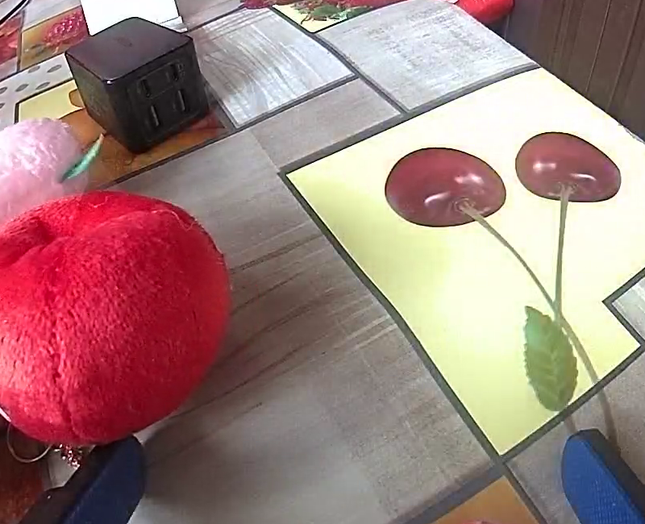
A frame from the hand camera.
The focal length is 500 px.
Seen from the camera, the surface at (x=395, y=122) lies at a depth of 0.182 m.
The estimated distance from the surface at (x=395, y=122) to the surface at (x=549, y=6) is 0.221 m.
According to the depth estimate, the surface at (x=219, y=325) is 0.097 m from the camera.
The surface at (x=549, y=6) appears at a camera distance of 0.298 m.
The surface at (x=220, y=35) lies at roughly 0.253 m from the camera.
